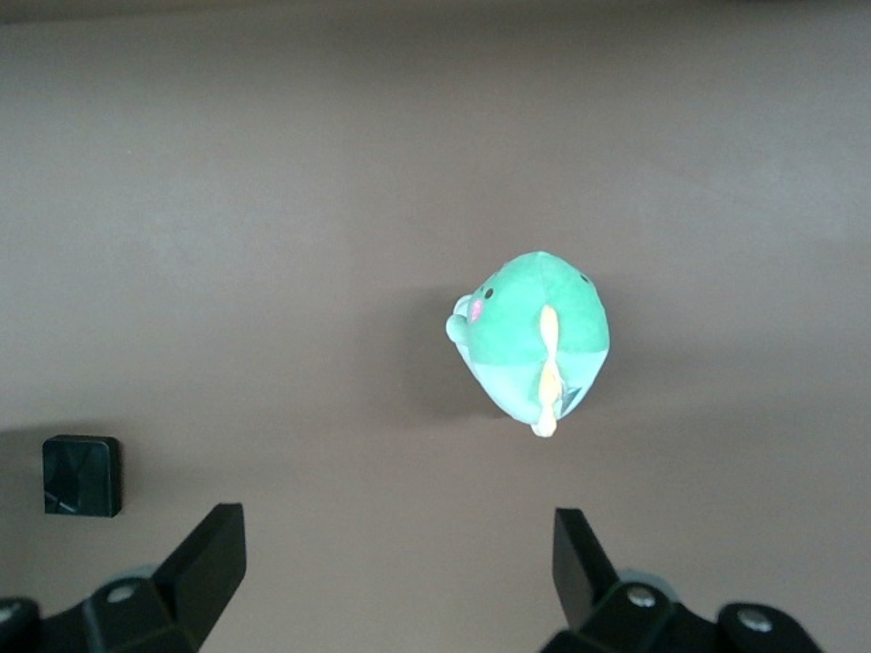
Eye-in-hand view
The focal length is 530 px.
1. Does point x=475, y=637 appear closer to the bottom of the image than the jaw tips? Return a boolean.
true
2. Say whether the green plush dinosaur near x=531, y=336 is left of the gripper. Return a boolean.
false
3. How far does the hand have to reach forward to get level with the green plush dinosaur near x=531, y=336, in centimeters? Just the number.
19.9
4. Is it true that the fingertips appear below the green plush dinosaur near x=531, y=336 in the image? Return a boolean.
true
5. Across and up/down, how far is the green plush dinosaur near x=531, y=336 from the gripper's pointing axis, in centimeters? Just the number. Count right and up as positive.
7.5, 3.1
